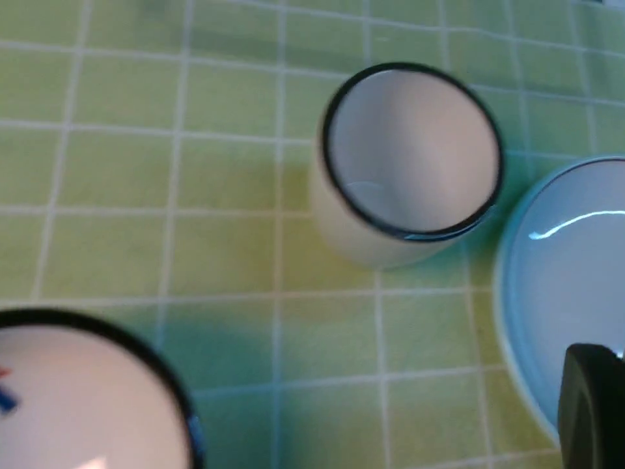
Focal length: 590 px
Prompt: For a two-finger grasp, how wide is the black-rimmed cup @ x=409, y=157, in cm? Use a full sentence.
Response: The black-rimmed cup @ x=409, y=157 has a width of 7.2 centimeters.

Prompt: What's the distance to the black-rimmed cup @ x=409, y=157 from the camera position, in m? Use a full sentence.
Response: The camera is separated from the black-rimmed cup @ x=409, y=157 by 0.257 meters.

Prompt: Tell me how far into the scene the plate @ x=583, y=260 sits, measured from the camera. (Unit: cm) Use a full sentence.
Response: From the viewpoint of this photo, the plate @ x=583, y=260 is 31.5 centimeters away.

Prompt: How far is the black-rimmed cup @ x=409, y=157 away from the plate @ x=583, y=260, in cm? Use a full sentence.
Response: The black-rimmed cup @ x=409, y=157 and the plate @ x=583, y=260 are 12.1 centimeters apart.

